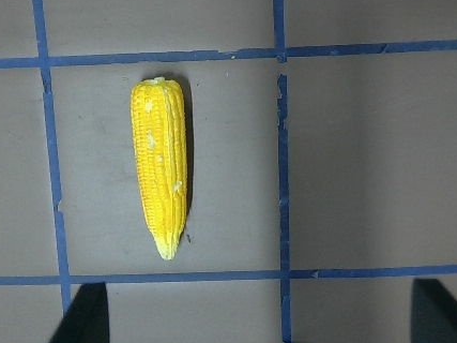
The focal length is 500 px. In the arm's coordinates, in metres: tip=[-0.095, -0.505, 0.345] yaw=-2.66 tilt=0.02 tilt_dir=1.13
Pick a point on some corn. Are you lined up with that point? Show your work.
Corn: at (157, 117)
Where the gripper would land: (237, 127)
Gap right in the image ≈ -0.074 m
Gap up in the image ≈ 0.017 m
Image right, in the arm's axes = (cos(yaw), sin(yaw)) = (cos(-2.66), sin(-2.66)) = (-0.886, -0.463)
Image up, in the arm's axes = (-sin(yaw), cos(yaw)) = (0.463, -0.886)
Move = gap right · image right + gap up · image up = -0.074 · (-0.886, -0.463) + 0.017 · (0.463, -0.886) = (0.073, 0.019) m
New position = tip + move = (-0.095, -0.505) + (0.073, 0.019) = (-0.022, -0.486) m
Distance to move = √(0.073² + 0.019²) = 0.075 m
Lined up (within 0.02 m)? 0.075 ≥ 0.02, so no
